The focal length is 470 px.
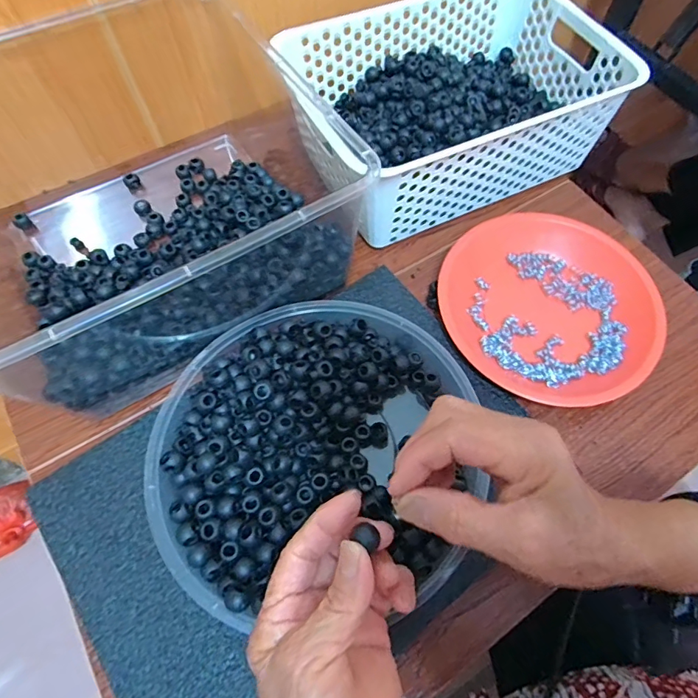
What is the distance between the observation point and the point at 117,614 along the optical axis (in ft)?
1.068

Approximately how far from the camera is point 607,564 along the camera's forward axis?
0.694ft

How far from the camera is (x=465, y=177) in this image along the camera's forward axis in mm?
420

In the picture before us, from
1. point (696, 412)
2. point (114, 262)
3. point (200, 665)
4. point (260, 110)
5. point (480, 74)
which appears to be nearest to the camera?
point (200, 665)

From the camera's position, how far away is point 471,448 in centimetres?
21.4

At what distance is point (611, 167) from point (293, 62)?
2.997ft

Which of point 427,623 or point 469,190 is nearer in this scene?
point 427,623

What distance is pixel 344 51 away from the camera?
1.550 feet

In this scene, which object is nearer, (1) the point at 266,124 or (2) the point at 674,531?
(2) the point at 674,531

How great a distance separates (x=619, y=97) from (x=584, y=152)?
0.213 feet

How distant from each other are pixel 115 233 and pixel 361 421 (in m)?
0.315

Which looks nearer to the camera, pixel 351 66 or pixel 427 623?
pixel 427 623

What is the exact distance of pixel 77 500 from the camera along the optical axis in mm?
363

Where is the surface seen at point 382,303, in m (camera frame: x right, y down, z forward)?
(0.032, -0.042, 0.429)

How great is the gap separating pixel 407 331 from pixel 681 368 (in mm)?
255

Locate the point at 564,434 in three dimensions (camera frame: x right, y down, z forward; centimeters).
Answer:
(18.3, 7.2, 38.3)

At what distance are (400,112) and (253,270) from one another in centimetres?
21.5

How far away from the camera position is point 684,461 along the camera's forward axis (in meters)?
0.362

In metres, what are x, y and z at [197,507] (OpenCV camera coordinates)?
(-0.102, 0.108, 0.331)

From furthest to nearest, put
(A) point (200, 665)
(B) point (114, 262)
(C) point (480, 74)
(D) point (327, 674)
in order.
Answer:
(C) point (480, 74), (B) point (114, 262), (A) point (200, 665), (D) point (327, 674)

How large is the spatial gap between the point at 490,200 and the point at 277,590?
0.406 meters

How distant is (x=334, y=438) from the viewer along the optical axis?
0.370 m

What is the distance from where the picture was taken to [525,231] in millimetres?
453
